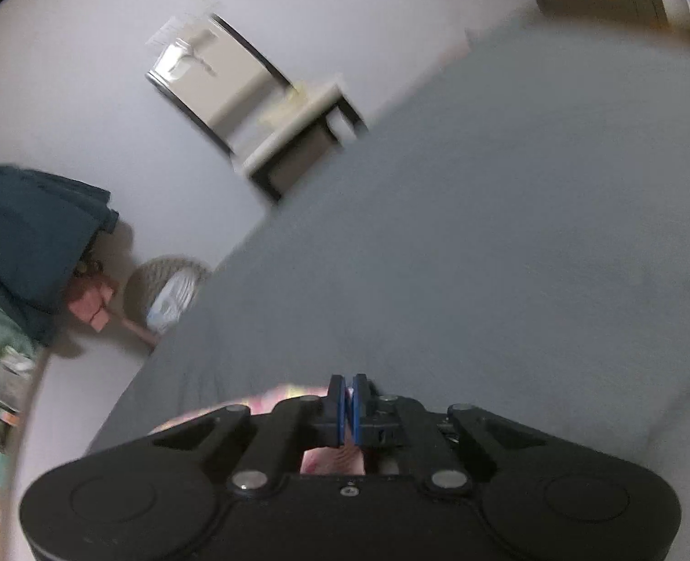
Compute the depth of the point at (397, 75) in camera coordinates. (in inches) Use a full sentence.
From where the picture was taken, the point at (397, 75) is about 53.9in away.
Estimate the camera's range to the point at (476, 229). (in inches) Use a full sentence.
The point at (476, 229) appears at a camera distance of 7.6in.
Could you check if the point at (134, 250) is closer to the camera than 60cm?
No.
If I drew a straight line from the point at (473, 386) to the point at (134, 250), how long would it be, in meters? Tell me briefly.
Straight-line distance, the point at (473, 386) to the point at (134, 250): 1.582m.
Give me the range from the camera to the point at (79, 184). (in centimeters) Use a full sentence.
The distance between the lens and the point at (79, 184) is 104.5cm.
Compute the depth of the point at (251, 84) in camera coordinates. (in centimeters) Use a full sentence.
From where the picture was taken, the point at (251, 84) is about 114.6cm away.
